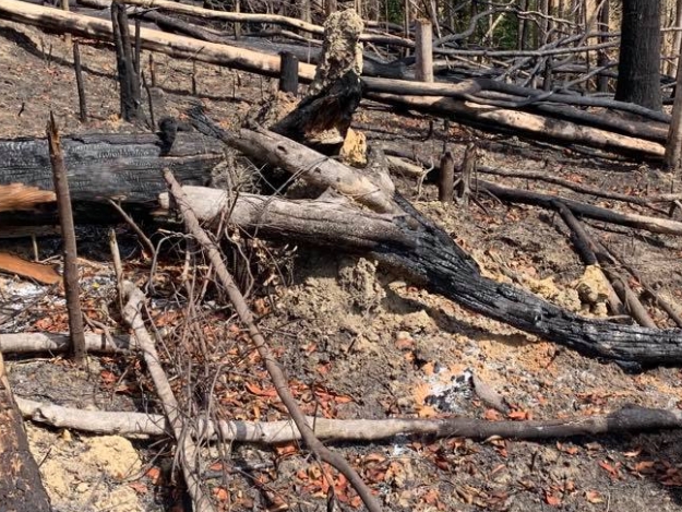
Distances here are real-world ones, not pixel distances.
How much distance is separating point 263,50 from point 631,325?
642 centimetres

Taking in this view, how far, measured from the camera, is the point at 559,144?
8.80 metres

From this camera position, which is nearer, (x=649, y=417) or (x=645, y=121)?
(x=649, y=417)

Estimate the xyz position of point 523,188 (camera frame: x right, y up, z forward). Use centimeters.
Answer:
(167, 62, 756)

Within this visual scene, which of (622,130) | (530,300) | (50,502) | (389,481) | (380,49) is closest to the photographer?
(50,502)

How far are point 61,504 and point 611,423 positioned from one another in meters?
2.64

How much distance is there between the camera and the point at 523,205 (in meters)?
7.06

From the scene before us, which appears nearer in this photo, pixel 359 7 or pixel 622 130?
pixel 622 130

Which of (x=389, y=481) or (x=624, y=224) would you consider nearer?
(x=389, y=481)

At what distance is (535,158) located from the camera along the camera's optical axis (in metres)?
8.60

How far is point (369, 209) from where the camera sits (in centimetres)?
499

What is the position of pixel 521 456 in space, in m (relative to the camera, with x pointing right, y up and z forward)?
(0.91, -1.01, 4.22)

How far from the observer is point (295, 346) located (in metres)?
4.69

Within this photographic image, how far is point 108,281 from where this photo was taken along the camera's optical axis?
5048 mm

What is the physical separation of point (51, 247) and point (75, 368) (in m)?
1.21

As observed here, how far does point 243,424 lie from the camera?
13.0 feet

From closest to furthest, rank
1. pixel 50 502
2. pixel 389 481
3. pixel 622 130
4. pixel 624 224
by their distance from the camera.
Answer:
pixel 50 502 → pixel 389 481 → pixel 624 224 → pixel 622 130

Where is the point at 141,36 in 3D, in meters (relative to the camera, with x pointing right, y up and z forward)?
(-2.23, 2.50, 9.84)

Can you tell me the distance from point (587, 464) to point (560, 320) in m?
1.00

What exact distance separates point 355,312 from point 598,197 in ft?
11.1

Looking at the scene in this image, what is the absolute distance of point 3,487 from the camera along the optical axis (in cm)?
298

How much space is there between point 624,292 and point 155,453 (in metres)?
3.32

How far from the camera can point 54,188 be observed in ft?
16.0
